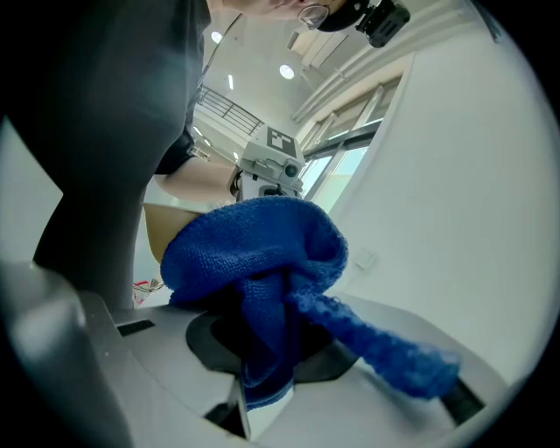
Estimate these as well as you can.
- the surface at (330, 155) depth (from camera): 2.03 m
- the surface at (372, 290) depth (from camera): 0.40 m
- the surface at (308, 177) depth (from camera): 2.30 m
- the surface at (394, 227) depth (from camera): 0.45 m
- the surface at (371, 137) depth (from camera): 1.25 m
